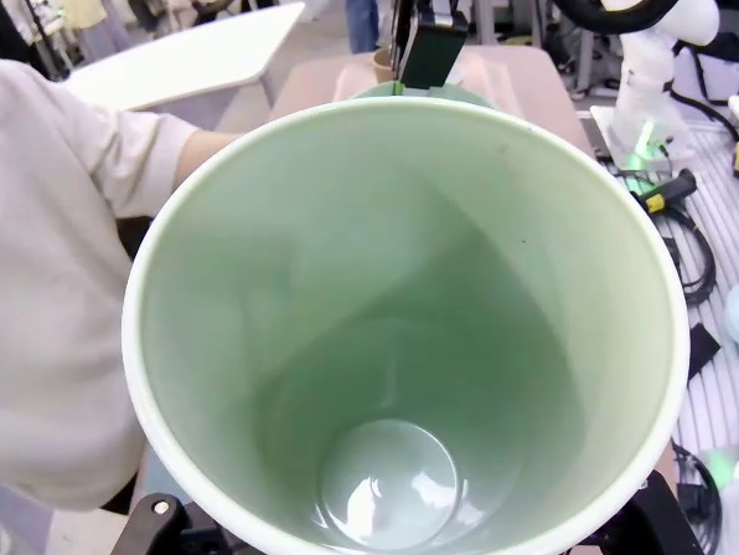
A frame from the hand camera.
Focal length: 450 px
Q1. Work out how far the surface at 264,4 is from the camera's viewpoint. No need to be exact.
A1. ~363 centimetres

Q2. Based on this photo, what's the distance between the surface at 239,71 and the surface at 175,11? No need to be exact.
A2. ~346 centimetres

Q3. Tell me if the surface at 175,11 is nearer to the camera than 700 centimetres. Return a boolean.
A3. True

